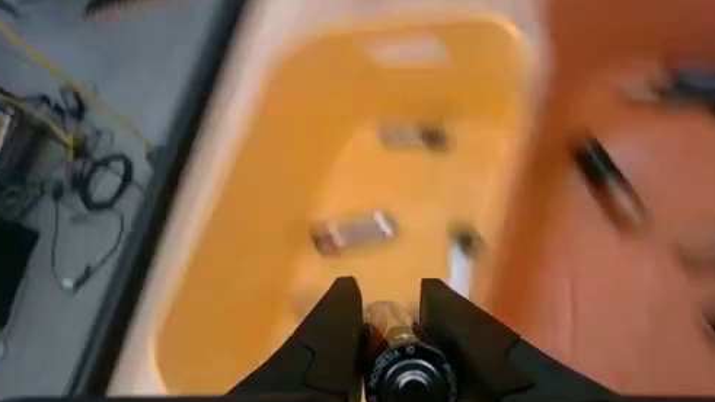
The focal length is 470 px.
**Question:** Depth estimate for the orange bin near (657,171), please. In mm, please. Just the number.
**Answer:** 217

**Question:** Distance from camera: which is greater, the yellow bin near (322,171) or pixel (632,112)?
**Answer:** yellow bin near (322,171)

**Question:** Give me the difference in range between pixel (609,321) and pixel (524,367), the first being farther. In mm, please. Just the number.
**Answer:** 133

**Question:** Is the gap between the camera and pixel (236,114) smaller than 180 millimetres?
**Answer:** no

**Question:** Let me know the depth of pixel (10,67). In mm, please. Just the number.
**Answer:** 3152

**Question:** Tell me if pixel (118,389) is nearer to the camera than 100 millimetres.
**Answer:** no

**Question:** is pixel (635,361) closer than 80 millimetres to the camera
**Answer:** no

**Question:** Q: distance between the yellow bin near (322,171) and the orange bin near (657,171)? In mm, please. Just the number.
**Answer:** 180

